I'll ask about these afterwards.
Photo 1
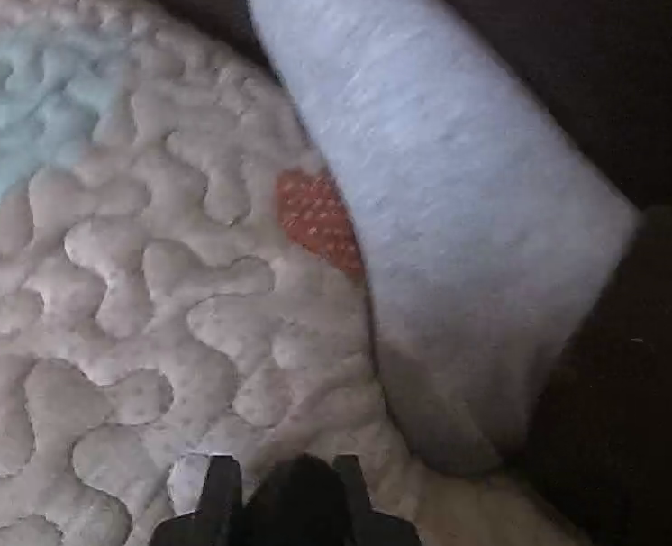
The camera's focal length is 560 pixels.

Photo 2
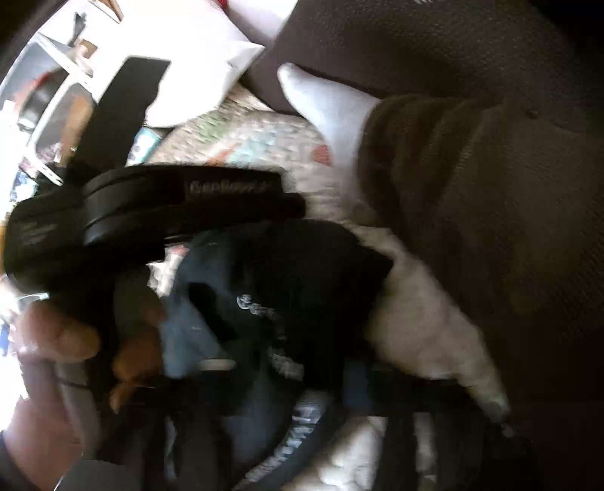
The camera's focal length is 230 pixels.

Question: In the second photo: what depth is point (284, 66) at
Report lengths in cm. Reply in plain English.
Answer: Measured from the camera, point (284, 66) is 19.5 centimetres away.

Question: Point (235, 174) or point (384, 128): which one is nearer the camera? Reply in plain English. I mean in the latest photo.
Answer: Weighing point (235, 174) against point (384, 128) for camera distance, the nearer is point (235, 174).

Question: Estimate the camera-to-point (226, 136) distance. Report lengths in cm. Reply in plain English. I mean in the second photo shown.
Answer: Point (226, 136) lies at roughly 37.4 centimetres from the camera.

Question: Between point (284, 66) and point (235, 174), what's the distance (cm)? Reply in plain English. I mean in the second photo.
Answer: Point (284, 66) and point (235, 174) sit about 23.1 centimetres from each other.

